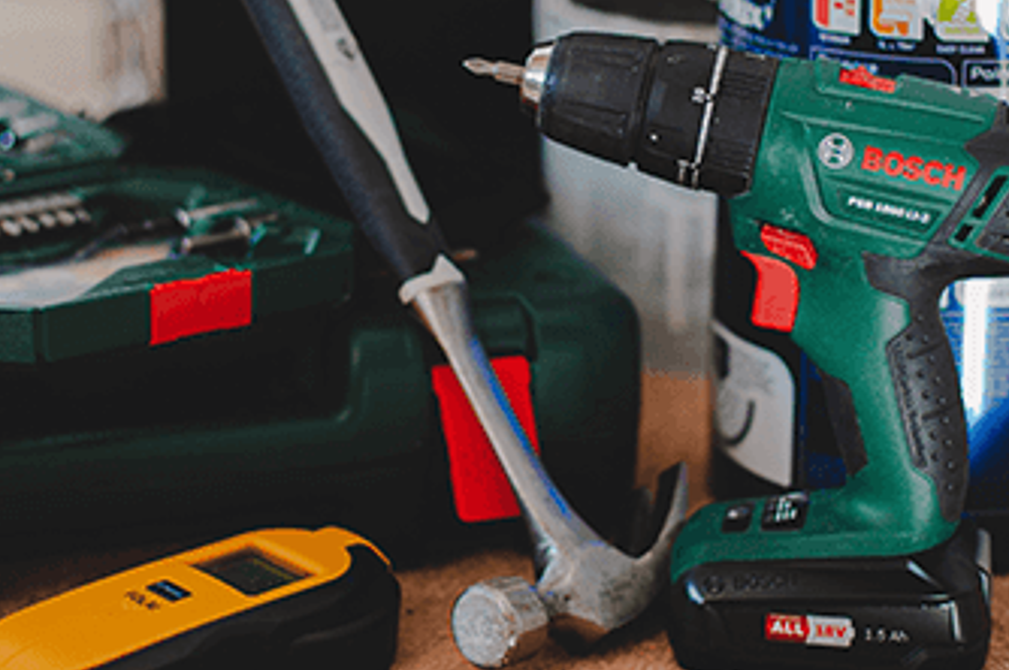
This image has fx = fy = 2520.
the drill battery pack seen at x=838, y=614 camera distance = 836 mm
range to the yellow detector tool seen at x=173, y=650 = 791 mm
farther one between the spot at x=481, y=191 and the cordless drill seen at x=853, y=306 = The spot at x=481, y=191
